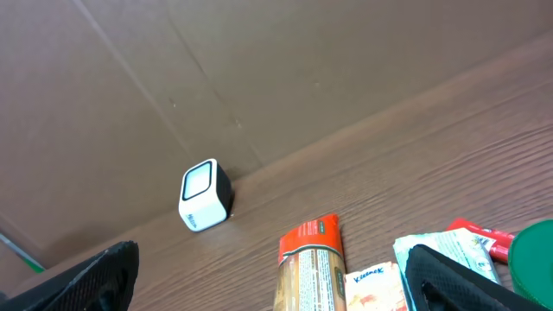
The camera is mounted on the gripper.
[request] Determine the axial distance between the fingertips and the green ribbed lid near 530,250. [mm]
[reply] 46 mm
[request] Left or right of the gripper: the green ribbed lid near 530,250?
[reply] right
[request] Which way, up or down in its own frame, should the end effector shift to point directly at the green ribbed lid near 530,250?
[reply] down
